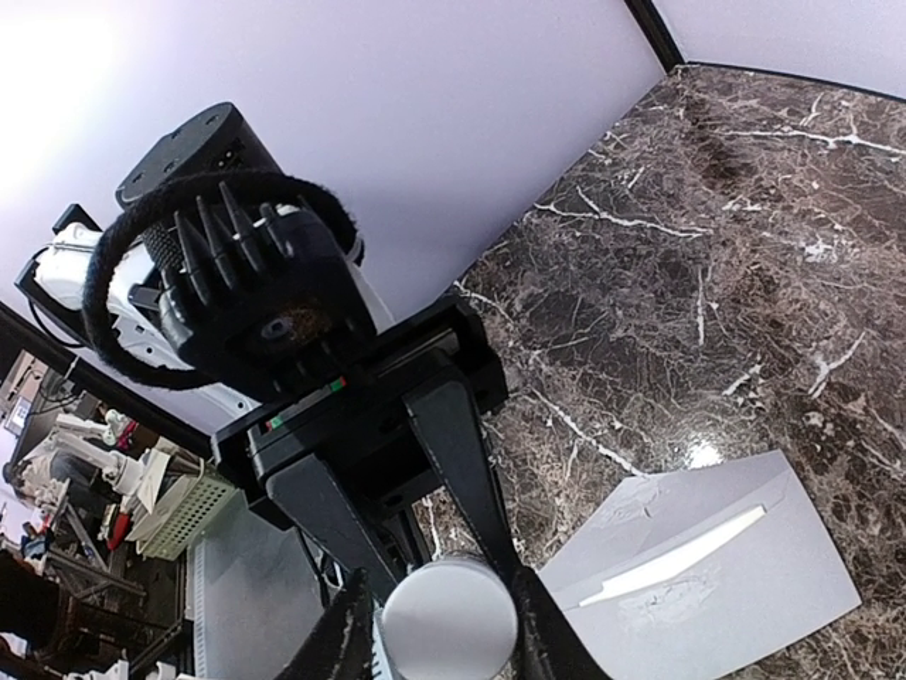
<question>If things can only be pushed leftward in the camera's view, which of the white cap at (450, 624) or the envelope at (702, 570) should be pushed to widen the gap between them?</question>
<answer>The white cap</answer>
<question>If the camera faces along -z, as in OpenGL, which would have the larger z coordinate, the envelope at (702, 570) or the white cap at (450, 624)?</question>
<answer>The white cap</answer>
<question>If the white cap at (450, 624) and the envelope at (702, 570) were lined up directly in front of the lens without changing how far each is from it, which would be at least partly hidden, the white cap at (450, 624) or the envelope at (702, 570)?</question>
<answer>The envelope</answer>
